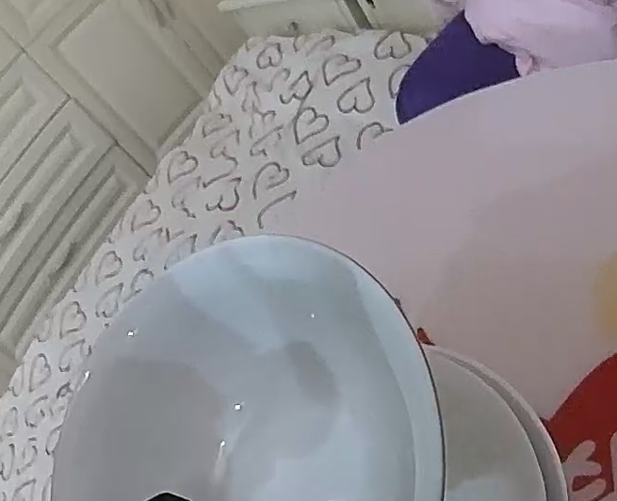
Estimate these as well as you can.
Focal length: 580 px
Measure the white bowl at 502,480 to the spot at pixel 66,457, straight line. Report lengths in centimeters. 12.0 centimeters
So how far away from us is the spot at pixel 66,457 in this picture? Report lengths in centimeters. 14.7 centimeters
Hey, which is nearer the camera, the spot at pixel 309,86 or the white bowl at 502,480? the white bowl at 502,480
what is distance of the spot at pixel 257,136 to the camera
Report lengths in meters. 1.211 meters
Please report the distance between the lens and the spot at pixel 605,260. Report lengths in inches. 9.2 inches
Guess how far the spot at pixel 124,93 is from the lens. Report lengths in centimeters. 164.4 centimeters
